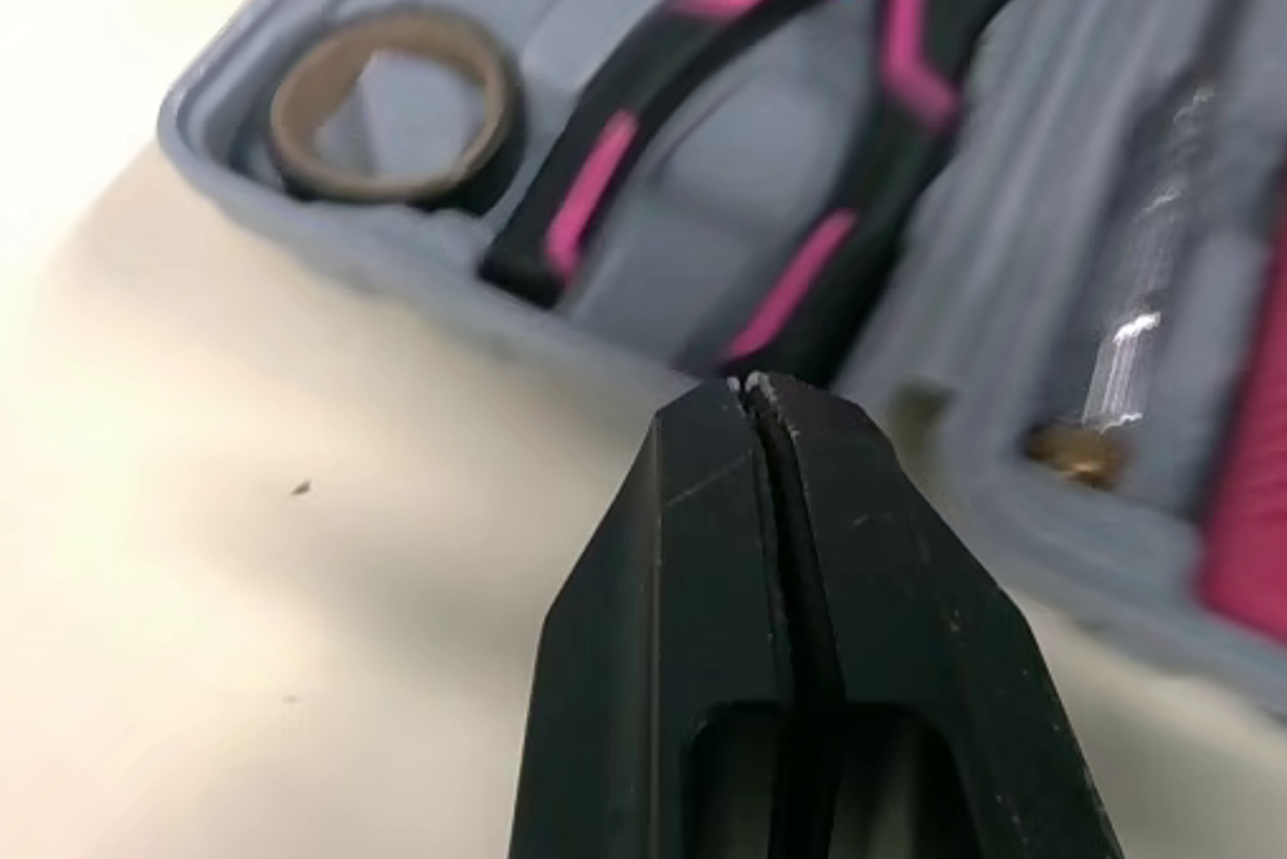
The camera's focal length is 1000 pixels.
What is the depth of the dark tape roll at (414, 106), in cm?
16.5
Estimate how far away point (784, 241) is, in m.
0.152
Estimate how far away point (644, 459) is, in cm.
7.9
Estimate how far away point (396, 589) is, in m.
0.137
